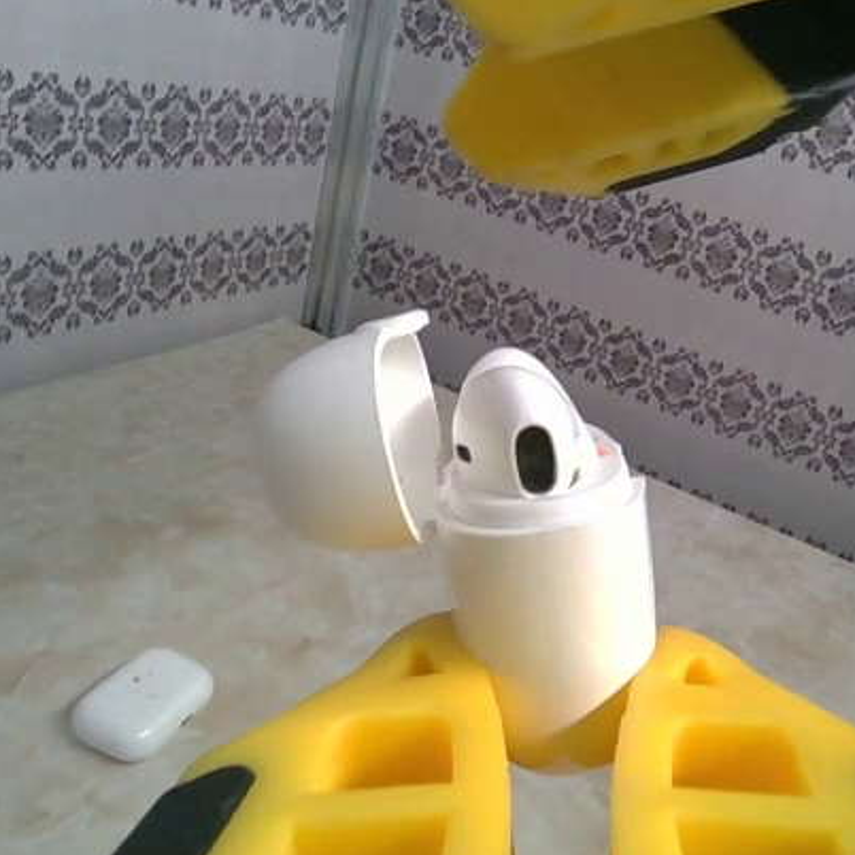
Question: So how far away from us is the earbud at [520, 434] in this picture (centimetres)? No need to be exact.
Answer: Approx. 8 centimetres.

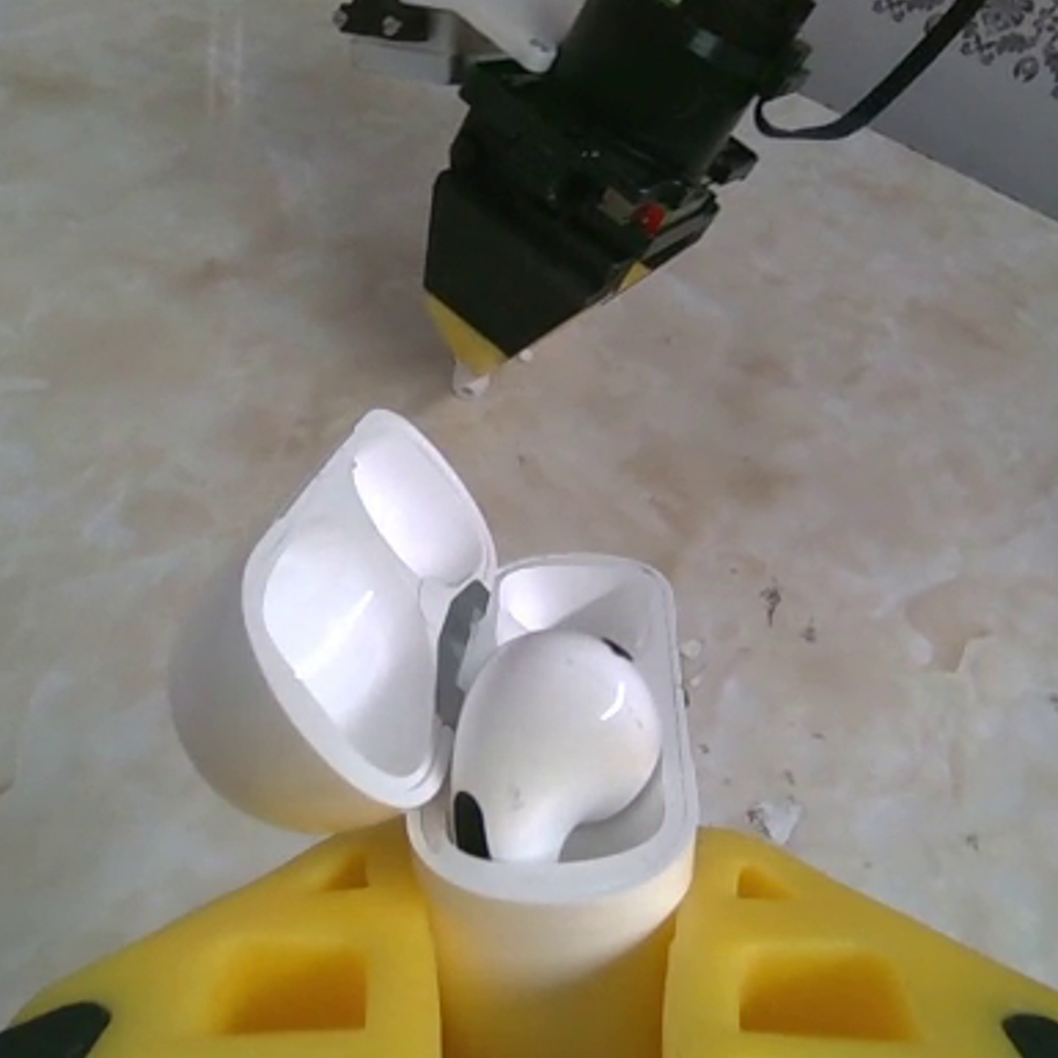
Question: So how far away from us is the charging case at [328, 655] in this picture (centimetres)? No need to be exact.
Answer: Approx. 8 centimetres.

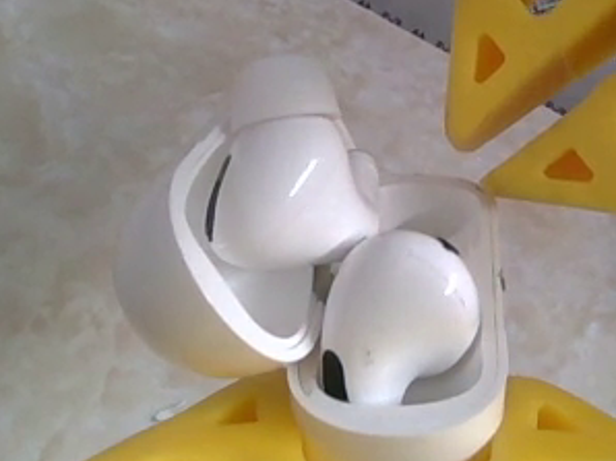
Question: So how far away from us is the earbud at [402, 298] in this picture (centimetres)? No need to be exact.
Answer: Approx. 8 centimetres.

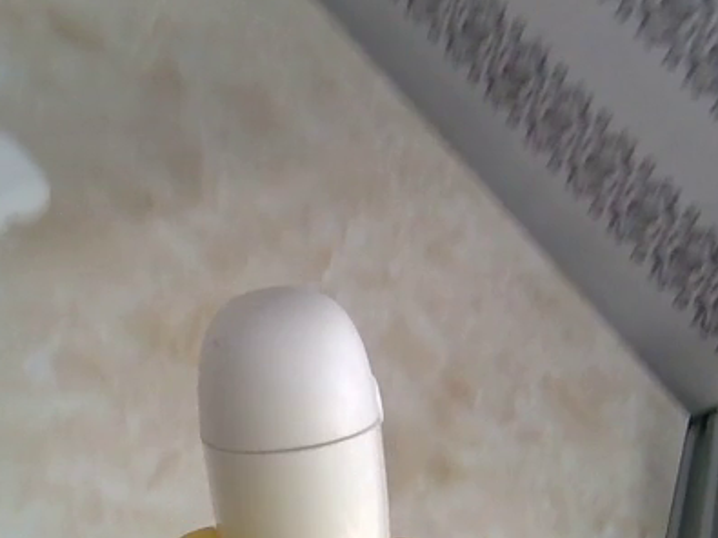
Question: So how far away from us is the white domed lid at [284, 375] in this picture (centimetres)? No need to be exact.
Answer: Approx. 8 centimetres.

